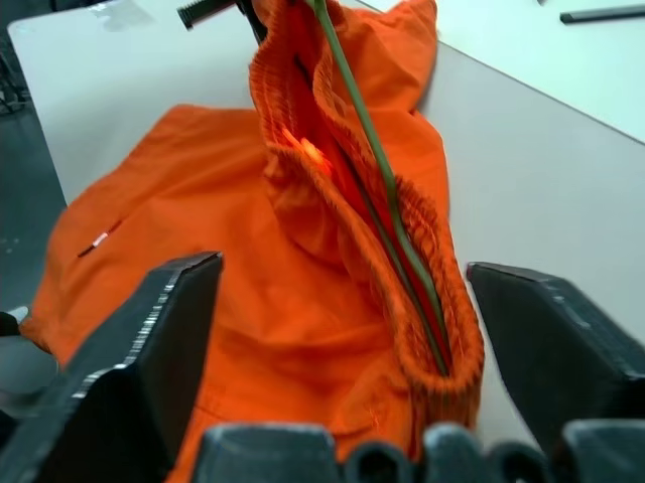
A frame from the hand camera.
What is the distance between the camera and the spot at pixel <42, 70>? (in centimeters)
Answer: Looks like 45.2 cm.
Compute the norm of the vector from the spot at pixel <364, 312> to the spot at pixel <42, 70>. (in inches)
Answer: About 18.7 in apart.
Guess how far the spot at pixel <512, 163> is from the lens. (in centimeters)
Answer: The spot at pixel <512, 163> sits about 28.6 cm away.
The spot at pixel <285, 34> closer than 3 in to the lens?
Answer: No
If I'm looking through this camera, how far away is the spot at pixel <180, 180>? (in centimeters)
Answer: The depth is 28.9 cm.
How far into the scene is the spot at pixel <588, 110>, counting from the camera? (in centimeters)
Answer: 31.8 cm, roughly.
